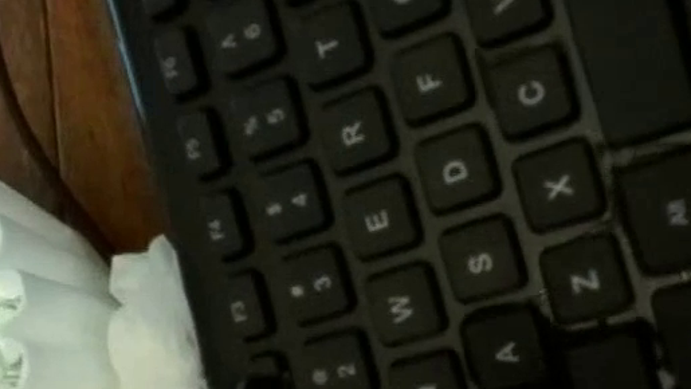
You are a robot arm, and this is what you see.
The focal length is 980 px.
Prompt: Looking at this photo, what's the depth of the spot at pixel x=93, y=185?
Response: 27.6 cm

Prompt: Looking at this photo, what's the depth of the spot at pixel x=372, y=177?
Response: 20.8 cm

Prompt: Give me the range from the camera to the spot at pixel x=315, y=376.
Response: 21.1 cm

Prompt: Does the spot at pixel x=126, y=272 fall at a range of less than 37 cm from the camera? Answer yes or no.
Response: yes

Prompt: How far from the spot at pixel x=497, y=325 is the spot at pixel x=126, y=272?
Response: 8.8 cm

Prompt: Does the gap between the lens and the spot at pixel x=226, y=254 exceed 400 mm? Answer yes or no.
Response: no

